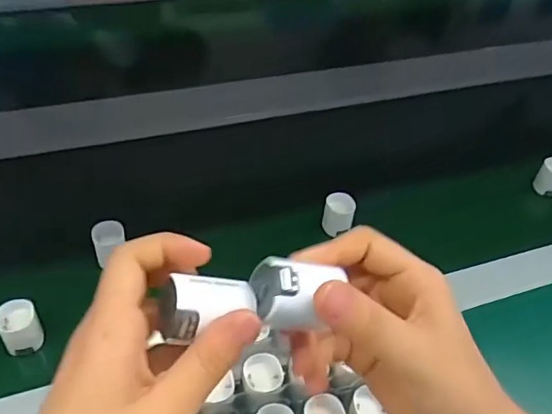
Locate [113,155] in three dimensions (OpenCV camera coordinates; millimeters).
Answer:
(-297, -94, 968)

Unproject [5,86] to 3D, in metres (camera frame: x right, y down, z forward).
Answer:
(-0.500, -0.223, 0.980)

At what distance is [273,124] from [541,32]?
1.16 metres

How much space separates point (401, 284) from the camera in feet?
0.83

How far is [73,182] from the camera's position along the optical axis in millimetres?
970

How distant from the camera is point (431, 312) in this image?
0.24 metres

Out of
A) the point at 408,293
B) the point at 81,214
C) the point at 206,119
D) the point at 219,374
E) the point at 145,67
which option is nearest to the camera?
the point at 219,374

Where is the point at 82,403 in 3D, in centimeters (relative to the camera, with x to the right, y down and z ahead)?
(-6.9, 7.0, 18.9)

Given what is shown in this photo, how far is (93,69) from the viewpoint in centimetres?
105.2

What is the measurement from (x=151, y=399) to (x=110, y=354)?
0.02 meters

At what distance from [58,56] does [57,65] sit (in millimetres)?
17

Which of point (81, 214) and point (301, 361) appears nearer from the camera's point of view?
point (301, 361)

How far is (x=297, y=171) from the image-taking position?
0.94 metres

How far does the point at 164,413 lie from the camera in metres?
0.20

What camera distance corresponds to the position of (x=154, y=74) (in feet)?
3.58

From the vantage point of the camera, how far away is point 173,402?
0.660 feet

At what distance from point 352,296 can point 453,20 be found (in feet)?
3.91

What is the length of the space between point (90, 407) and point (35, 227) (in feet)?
2.87

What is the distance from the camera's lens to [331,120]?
0.90 metres

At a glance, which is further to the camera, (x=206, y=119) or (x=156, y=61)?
(x=156, y=61)

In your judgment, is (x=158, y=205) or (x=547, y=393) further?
(x=158, y=205)

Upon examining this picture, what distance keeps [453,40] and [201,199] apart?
2.435 ft

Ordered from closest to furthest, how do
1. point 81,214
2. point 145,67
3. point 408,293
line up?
point 408,293 < point 81,214 < point 145,67
